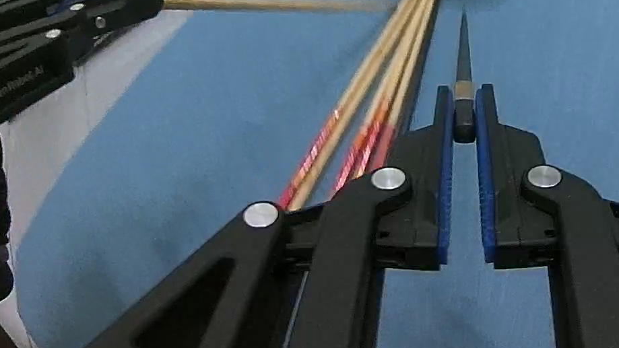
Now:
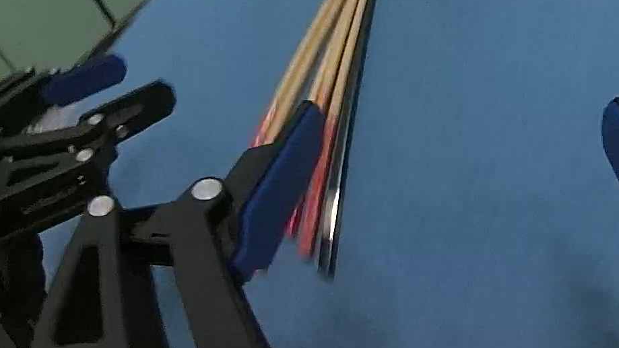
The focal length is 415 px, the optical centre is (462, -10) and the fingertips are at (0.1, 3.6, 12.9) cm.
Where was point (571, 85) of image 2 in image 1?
[588, 129]
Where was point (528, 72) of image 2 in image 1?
[557, 107]
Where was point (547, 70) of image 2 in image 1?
[573, 109]
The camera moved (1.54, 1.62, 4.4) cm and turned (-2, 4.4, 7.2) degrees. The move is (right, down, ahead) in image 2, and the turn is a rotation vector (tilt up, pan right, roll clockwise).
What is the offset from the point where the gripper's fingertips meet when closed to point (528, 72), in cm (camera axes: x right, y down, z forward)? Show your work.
Same point in image 1: (557, 107)
Lens distortion: small
With the camera's turn undone = (557, 107) rotated by (2, -4.4, -7.2) degrees = (536, 79)
Shift in x = 536 - 528 = 8 px, too small to triangulate
Estimated depth ≈ 22.3 cm
Right of the camera = (x - centre x) * depth / focal length = (528 - 462) * 22.3 / 415 = 3.5 cm
Down from the camera = (y - centre y) * depth / focal length = (72 - (-10)) * 22.3 / 415 = 4.4 cm
Offset = (right, down, depth) - fingertips = (3.5, 4.4, 22.3) - (0.1, 3.6, 12.9) = (3.4, 0.8, 9.4) cm
Between the fingers? no
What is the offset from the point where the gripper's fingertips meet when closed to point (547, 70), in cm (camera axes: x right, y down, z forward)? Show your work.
Same point in image 1: (573, 109)
Lens distortion: small
With the camera's turn undone = (573, 109) rotated by (2, -4.4, -7.2) degrees = (551, 79)
Shift in y = 79 - 70 = 9 px, too small to triangulate
Estimated depth ≈ 22.2 cm
Right of the camera ≈ 4.7 cm
Down from the camera ≈ 4.4 cm
Offset = (right, down, depth) - fingertips = (4.7, 4.4, 22.2) - (0.1, 3.6, 12.9) = (4.6, 0.8, 9.3) cm
Between the fingers? no
